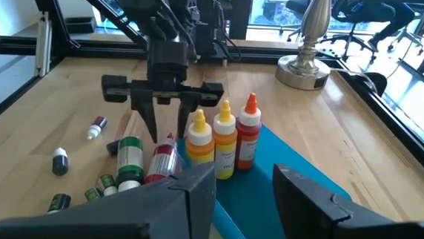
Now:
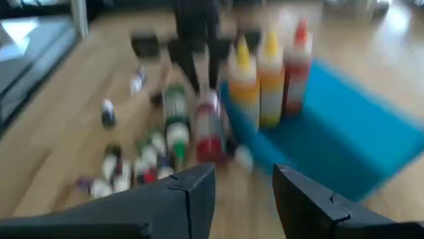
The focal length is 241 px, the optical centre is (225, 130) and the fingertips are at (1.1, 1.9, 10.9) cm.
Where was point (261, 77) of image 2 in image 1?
[216, 138]
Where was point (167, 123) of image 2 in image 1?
[120, 175]
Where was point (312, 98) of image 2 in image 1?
[260, 156]
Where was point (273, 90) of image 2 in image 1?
[227, 149]
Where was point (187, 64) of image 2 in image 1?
[148, 116]
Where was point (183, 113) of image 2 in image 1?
[137, 166]
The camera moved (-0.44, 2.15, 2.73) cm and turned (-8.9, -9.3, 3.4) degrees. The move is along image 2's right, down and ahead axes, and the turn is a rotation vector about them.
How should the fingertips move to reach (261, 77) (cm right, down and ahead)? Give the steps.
Match in image 1: (216, 138)
Lens distortion: small
Corrected for the turn = (216, 138) rotated by (8.9, 9.3, -3.4) degrees = (255, 100)
Disparity in y = 100 - 77 = 23 px
Pixels from centre = 100 - 130 = -30 px
Depth = (focal length × move down - pixels from centre × move ahead) / disparity = (241 × 2.15 - (-30) × 2.73) / 23 = (518.15 - (-81.9)) / 23 = 600.05 / 23 = 26.1 cm
Right of the camera = (x - centre x) × depth / focal length = (261 - 225) × 26.1 / 241 = 3.9 cm
Down from the camera = (y - centre y) × depth / focal length = (77 - 130) × 26.1 / 241 = -5.7 cm
Offset = (right, down, depth) - fingertips = (3.9, -5.7, 26.1) - (1.1, 1.9, 10.9) = (2.8, -7.6, 15.2) cm
Between the fingers? no
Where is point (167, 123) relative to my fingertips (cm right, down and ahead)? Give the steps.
Match in image 1: (120, 175)
Lens distortion: small
Corrected for the turn = (120, 175) rotated by (8.9, 9.3, -3.4) degrees = (167, 140)
Disparity in y = 140 - 123 = 17 px
Pixels from centre = 140 - 130 = 10 px
Depth = (focal length × move down - pixels from centre × move ahead) / disparity = (241 × 2.15 - 10 × 2.73) / 17 = (518.15 - 27.3) / 17 = 490.85 / 17 = 28.9 cm
Right of the camera = (x - centre x) × depth / focal length = (167 - 225) × 28.9 / 241 = -7.0 cm
Down from the camera = (y - centre y) × depth / focal length = (123 - 130) × 28.9 / 241 = -0.8 cm
Offset = (right, down, depth) - fingertips = (-7.0, -0.8, 28.9) - (1.1, 1.9, 10.9) = (-8.1, -2.7, 18.0) cm
Between the fingers? no
